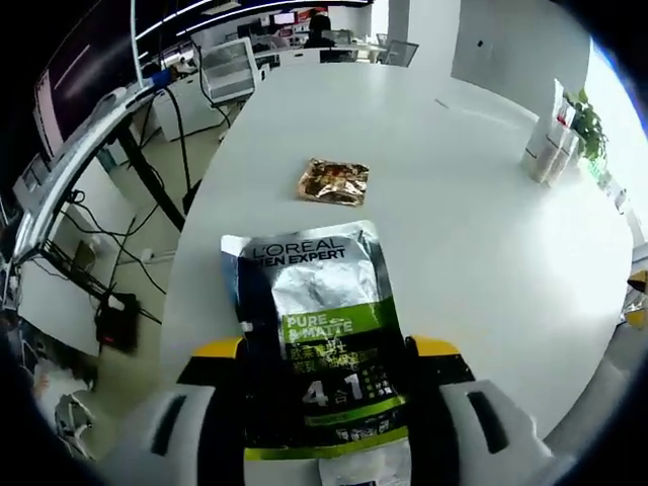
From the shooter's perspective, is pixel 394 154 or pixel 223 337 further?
pixel 394 154

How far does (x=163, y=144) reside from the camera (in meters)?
1.872

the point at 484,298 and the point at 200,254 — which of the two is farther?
the point at 200,254

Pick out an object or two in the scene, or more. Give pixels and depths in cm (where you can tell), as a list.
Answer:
- potted plant (585,124)
- white round desk (486,253): 15.2 cm
- white table (456,233): 16.5 cm
- small gold packet (336,180): 19.9 cm
- white worktop (486,233): 16.4 cm
- silver-and-green sachet (316,323): 12.3 cm

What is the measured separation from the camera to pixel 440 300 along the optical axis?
0.438ft

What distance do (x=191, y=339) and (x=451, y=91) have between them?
0.806 m

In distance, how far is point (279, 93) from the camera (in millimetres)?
394

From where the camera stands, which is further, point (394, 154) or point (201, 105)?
point (201, 105)

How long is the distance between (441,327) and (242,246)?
0.159 metres

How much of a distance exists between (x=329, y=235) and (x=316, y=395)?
0.111 meters

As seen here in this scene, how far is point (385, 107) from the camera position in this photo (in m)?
0.322

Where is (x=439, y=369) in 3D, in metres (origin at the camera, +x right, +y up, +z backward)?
(0.045, -0.050, -0.066)

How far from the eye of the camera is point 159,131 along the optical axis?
6.721 feet

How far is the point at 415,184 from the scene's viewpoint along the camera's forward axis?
0.655 feet

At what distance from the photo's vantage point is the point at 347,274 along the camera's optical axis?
140 mm

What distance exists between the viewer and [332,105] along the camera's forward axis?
1.062 ft

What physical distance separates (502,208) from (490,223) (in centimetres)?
4.3

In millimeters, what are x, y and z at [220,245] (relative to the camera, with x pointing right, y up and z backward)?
(-90, -2, -163)
